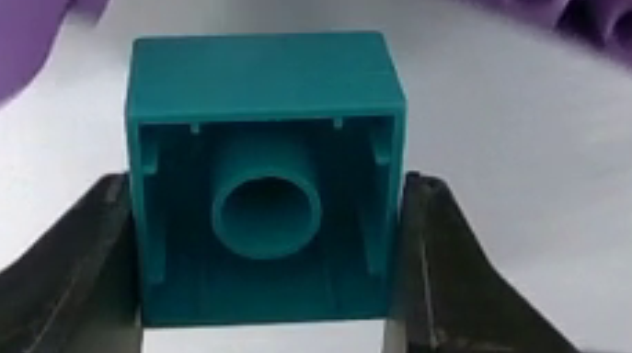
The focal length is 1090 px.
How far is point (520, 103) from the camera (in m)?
0.174
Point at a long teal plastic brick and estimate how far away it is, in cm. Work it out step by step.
Position in the image: (266, 139)
Edges: (264, 38), (271, 322)
Apparent size = √((271 - 264)² + (322 - 38)²) = 284 px
Actual size ≈ 3.7 cm
Distance from the camera = focal length · actual size / apparent size = 1090 · 3.7 / 284 = 14.2 cm
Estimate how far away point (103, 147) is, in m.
0.174
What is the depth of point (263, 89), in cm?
13.2
